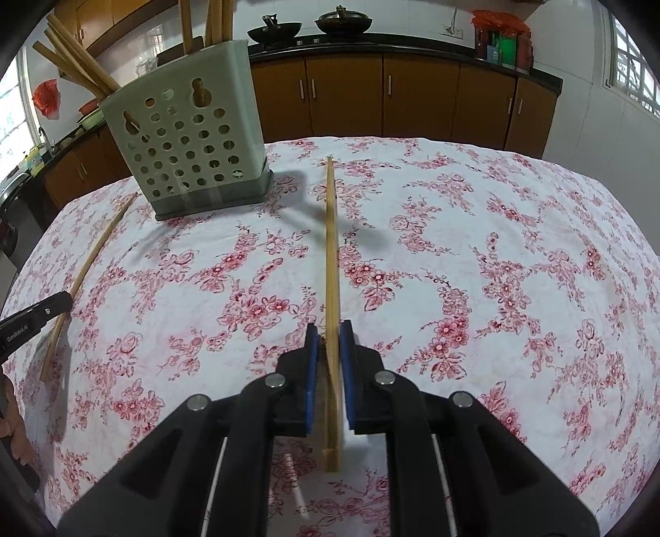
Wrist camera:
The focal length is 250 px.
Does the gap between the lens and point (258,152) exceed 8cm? yes
